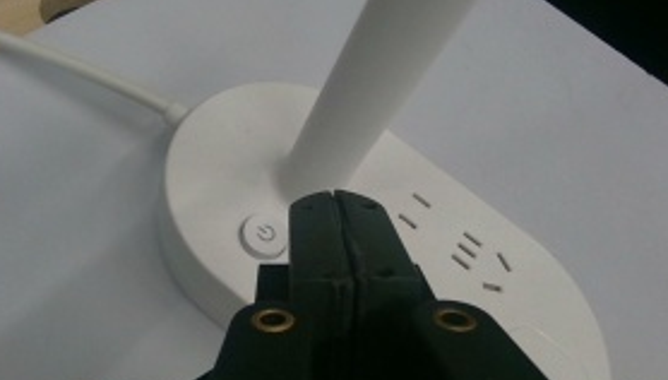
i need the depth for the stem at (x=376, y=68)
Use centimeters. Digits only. 13.2
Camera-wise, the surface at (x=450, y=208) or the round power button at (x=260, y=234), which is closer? round power button at (x=260, y=234)
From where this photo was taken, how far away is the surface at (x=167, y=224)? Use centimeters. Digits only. 16.9
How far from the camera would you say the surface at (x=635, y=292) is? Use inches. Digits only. 10.3
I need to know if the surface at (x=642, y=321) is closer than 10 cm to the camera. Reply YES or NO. NO.
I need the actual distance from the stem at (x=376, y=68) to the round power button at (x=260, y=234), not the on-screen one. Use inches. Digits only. 2.6
